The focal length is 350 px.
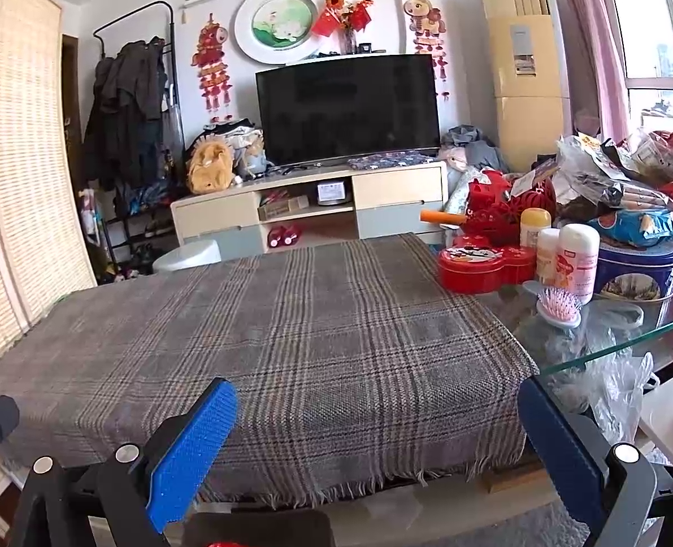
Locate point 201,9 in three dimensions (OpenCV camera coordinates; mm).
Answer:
(-991, -1810, 1758)

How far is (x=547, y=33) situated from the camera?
1.330 m

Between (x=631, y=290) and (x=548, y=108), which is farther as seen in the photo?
(x=548, y=108)

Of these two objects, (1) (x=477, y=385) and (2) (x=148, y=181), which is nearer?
(1) (x=477, y=385)

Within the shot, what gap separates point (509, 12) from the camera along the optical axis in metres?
1.410

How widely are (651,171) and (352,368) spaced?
0.648m

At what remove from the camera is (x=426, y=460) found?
0.329 m

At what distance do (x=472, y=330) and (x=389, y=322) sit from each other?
0.105 meters

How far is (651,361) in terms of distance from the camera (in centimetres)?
26.7

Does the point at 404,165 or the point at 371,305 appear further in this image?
the point at 404,165

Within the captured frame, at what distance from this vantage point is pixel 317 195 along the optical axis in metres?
1.952

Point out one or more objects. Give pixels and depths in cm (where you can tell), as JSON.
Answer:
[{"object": "pink hairbrush", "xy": [559, 304], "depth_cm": 36.9}, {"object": "blue tin", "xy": [638, 270], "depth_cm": 34.9}, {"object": "grey plaid cloth", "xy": [273, 343], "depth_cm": 42.8}, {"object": "clear plastic bag", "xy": [615, 394]}, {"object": "red tin", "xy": [480, 267], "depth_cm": 45.7}]

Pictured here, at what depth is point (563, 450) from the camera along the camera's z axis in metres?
0.067

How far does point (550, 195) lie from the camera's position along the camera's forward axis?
53.1 cm

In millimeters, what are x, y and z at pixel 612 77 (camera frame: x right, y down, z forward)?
(1430, -1087, 1196)

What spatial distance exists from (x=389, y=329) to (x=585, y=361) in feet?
0.802

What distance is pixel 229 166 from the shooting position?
1.797m

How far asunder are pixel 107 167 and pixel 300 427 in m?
2.290
